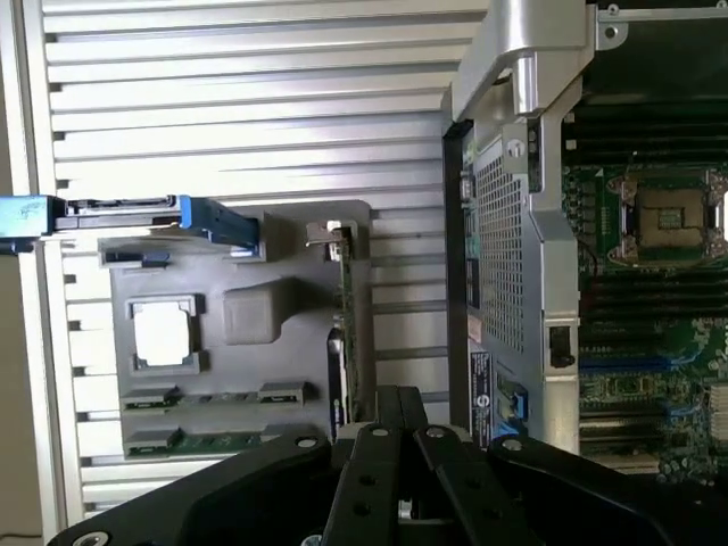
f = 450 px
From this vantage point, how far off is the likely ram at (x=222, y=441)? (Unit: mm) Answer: 366 millimetres
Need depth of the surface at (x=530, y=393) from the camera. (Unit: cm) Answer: 22.9 centimetres
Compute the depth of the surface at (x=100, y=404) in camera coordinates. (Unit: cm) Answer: 38.3 centimetres
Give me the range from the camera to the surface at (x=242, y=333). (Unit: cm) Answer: 23.4 centimetres
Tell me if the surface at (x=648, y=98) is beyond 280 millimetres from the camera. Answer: yes
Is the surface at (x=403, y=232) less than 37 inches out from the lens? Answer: yes
